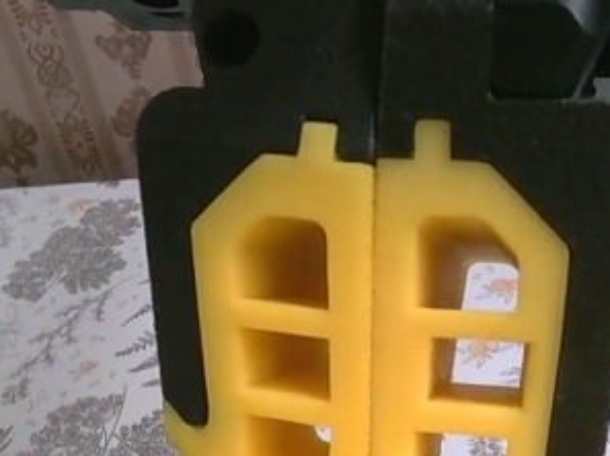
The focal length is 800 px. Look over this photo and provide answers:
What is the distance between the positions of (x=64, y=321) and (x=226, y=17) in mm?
489

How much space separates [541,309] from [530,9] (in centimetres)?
2.9

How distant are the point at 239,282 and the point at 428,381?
23 mm

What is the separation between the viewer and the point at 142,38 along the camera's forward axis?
0.68 metres

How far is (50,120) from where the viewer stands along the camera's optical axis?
0.74 metres

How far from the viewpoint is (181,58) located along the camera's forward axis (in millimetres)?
687

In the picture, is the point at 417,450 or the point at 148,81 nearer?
the point at 417,450

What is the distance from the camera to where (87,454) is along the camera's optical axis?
44.0 cm

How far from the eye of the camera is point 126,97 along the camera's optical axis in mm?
714

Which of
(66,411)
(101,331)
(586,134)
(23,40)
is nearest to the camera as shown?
(586,134)

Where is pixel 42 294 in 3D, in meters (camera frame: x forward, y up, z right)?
(0.575, -0.048, -0.186)

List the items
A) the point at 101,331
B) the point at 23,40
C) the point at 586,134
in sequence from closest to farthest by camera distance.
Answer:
the point at 586,134
the point at 101,331
the point at 23,40

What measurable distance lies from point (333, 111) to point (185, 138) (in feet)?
0.05

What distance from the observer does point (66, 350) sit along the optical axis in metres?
0.52

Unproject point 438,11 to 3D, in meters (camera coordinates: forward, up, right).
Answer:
(0.076, 0.020, 0.013)

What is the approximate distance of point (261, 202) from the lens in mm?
85

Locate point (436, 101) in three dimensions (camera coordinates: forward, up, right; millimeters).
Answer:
(77, 12, 13)

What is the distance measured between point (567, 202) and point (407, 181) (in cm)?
1.6

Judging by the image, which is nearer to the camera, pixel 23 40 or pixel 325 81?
pixel 325 81

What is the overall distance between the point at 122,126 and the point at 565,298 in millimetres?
687

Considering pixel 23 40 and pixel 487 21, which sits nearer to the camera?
pixel 487 21

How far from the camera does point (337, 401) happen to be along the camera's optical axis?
8.7 centimetres

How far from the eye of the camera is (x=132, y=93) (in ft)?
2.33
